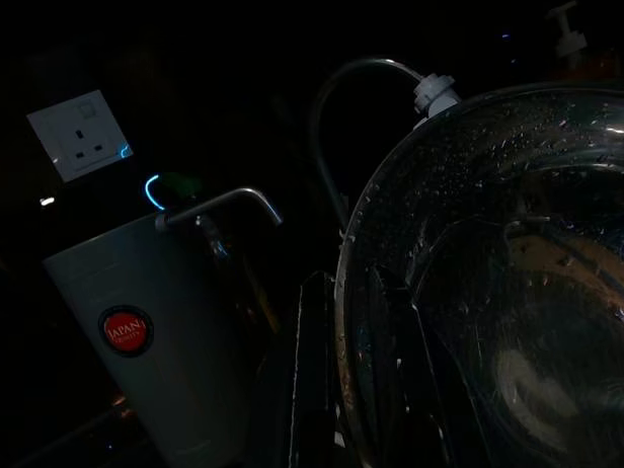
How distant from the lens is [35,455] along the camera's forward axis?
460 mm

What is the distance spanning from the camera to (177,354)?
0.36m

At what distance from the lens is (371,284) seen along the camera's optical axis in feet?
0.32

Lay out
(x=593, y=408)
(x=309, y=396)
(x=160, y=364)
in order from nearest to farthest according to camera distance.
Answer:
1. (x=309, y=396)
2. (x=593, y=408)
3. (x=160, y=364)

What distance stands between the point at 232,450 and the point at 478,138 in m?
0.36

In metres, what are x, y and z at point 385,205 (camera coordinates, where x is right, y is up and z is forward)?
(0.021, 0.008, 0.118)

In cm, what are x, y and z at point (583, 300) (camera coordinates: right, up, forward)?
(9.0, -2.2, 13.4)

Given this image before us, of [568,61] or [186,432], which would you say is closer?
[186,432]

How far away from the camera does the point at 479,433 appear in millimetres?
63

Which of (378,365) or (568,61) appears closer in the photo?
(378,365)

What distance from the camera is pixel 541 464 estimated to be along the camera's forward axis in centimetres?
11.1

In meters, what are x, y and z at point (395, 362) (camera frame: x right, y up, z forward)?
(0.015, -0.023, 0.074)

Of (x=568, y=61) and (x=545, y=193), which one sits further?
(x=568, y=61)

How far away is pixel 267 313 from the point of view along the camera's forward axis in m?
0.46

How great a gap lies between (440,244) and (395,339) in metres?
0.07

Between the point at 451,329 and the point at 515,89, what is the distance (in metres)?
0.08

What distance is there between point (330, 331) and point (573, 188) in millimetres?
114

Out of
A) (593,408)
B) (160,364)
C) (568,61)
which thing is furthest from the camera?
(568,61)

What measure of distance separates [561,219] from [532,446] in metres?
0.08

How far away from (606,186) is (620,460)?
0.279ft

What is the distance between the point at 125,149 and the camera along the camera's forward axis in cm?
47.6

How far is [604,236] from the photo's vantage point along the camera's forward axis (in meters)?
0.14

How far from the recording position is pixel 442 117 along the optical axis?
4.99 inches
